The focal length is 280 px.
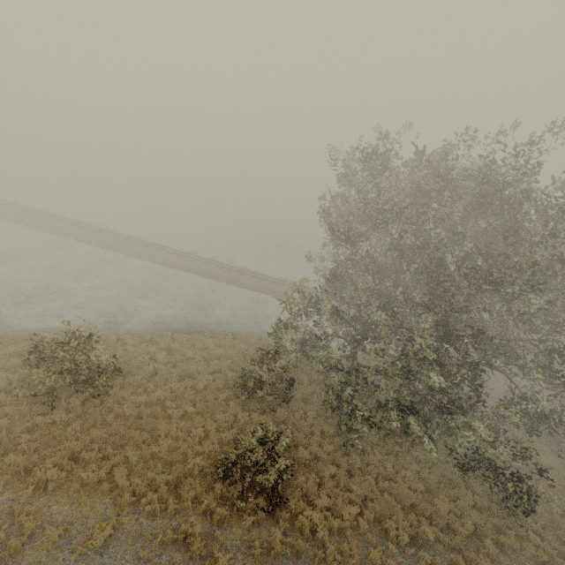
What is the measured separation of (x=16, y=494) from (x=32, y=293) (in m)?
14.7

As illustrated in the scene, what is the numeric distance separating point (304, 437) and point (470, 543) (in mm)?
7724

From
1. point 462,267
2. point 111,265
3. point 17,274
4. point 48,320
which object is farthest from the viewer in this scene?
point 111,265

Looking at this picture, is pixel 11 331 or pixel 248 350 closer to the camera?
pixel 11 331

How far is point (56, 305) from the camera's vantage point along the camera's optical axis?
18.4 meters

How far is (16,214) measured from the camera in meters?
29.6

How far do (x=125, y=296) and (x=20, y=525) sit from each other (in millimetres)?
16537

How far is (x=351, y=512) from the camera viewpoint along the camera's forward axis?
1082 centimetres

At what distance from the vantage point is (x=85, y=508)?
869 centimetres

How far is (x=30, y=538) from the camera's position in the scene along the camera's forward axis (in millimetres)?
7652

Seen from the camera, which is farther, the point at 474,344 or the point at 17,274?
the point at 17,274

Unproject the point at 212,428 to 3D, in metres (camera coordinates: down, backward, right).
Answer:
(6.51, -12.59, -3.13)

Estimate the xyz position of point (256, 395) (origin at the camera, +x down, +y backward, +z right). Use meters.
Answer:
(5.82, -14.50, -1.34)

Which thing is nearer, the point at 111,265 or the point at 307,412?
the point at 307,412

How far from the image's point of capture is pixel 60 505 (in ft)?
28.1

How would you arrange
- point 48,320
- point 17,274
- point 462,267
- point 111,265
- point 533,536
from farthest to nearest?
point 111,265
point 17,274
point 48,320
point 533,536
point 462,267

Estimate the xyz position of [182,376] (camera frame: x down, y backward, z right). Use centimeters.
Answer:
(514, -1543, -547)

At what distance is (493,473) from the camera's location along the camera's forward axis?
1046 cm

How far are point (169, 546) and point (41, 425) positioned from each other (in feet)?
21.3

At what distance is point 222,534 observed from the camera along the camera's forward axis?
916 cm
